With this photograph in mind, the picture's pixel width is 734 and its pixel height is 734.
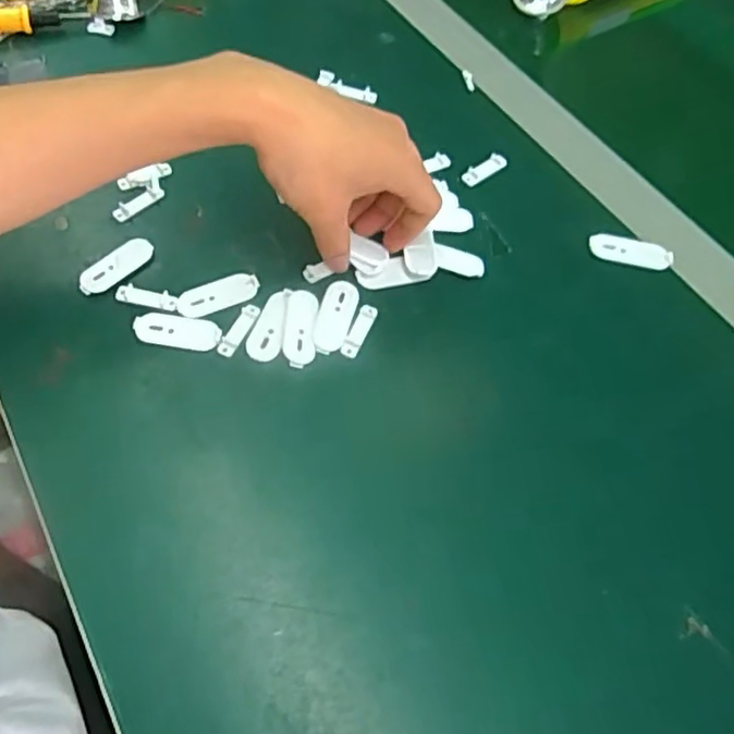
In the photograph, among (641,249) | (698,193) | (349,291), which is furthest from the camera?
(698,193)

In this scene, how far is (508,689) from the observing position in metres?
0.337

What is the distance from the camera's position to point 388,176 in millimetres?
371

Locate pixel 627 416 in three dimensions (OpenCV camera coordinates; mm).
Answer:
(139, 25, 400)

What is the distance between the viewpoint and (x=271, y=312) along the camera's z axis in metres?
0.412

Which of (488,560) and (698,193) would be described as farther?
(698,193)

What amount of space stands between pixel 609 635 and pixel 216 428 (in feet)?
0.696

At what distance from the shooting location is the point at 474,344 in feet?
1.365

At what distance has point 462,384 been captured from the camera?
402 millimetres

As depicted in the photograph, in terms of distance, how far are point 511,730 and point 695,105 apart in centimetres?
54.0

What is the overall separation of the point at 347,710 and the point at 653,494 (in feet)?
0.606

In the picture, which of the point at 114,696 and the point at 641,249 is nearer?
the point at 114,696

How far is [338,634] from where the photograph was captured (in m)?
0.335

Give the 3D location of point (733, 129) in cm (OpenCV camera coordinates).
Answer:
(31.4, -20.7, 62.5)

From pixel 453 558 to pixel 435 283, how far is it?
16.4 cm

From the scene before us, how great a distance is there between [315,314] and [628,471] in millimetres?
186

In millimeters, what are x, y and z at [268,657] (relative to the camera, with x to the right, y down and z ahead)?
(-45, 129, 327)

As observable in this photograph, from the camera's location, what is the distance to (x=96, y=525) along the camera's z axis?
1.122 feet

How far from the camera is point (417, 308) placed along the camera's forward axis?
0.429 meters

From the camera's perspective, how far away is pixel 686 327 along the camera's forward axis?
44.2 centimetres

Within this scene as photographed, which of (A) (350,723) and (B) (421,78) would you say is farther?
(B) (421,78)

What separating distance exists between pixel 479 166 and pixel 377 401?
0.654 feet

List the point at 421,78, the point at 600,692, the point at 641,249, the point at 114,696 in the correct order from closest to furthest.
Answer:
the point at 114,696
the point at 600,692
the point at 641,249
the point at 421,78
